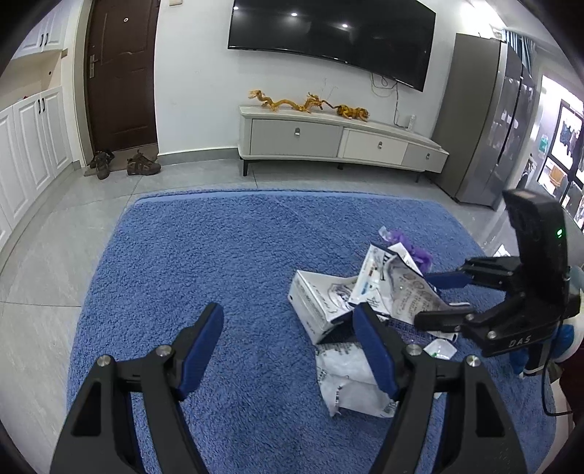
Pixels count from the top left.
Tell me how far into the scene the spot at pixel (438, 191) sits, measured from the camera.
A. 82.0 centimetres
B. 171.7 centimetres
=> B. 171.7 centimetres
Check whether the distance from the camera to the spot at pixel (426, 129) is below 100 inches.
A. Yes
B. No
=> A. Yes
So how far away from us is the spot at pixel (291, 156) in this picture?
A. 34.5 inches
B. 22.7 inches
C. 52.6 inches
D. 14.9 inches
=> C. 52.6 inches
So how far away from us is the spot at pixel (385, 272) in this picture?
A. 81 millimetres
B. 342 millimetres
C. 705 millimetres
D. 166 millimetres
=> D. 166 millimetres
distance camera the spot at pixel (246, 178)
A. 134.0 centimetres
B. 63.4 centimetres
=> A. 134.0 centimetres
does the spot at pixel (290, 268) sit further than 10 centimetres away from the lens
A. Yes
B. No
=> A. Yes
